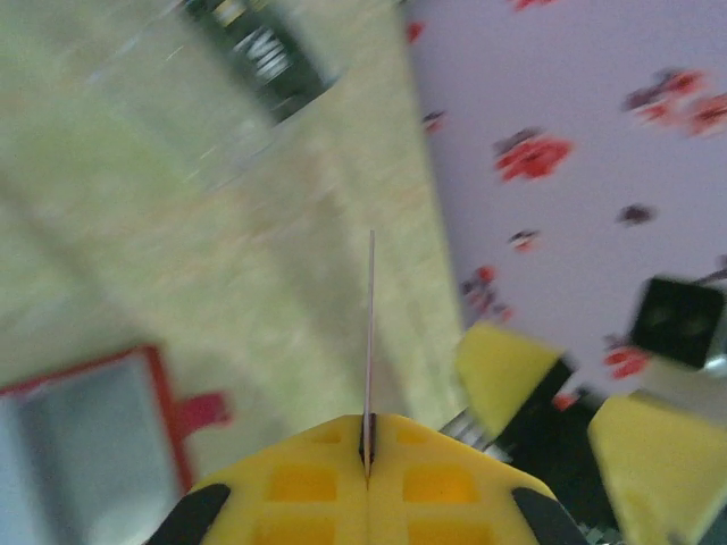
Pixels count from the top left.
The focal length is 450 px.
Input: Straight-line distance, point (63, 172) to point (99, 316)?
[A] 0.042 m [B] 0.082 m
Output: B
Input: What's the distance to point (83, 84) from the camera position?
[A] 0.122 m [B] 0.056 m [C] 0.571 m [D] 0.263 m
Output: D
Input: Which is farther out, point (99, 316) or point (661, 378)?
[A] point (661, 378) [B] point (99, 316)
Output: B
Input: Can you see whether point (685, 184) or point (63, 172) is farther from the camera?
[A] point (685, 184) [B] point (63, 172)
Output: A
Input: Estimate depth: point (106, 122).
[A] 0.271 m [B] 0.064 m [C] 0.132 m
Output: A
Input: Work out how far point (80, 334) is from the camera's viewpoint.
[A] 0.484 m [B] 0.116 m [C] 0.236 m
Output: C
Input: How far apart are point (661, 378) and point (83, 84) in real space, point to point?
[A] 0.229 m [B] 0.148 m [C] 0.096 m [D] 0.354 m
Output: D
